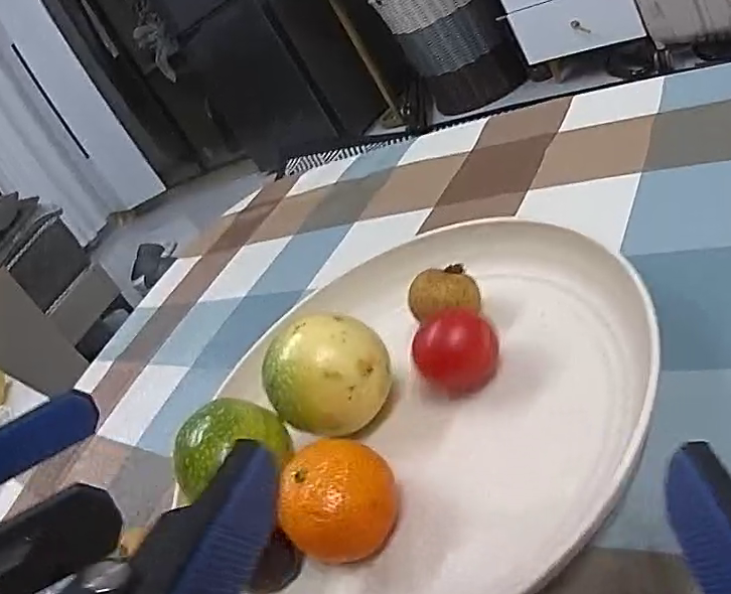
How far back is the spot at pixel column 98, row 152 relative to the spot at pixel column 380, row 352, as seen by the camera?
a) 1.43 m
b) 3.06 m
b) 3.06 m
How far back is the spot at pixel column 366, row 12 relative to the spot at pixel column 337, row 195, as seen by the camera?
a) 0.74 m
b) 1.51 m
b) 1.51 m
How far back is the spot at pixel column 607, row 25 relative to the spot at pixel column 382, row 391, as seen by the camera?
a) 2.60 m
b) 1.24 m
b) 1.24 m
Estimate the distance from the camera to the spot at pixel column 392, row 89.
a) 3.31 m
b) 2.13 m
b) 2.13 m
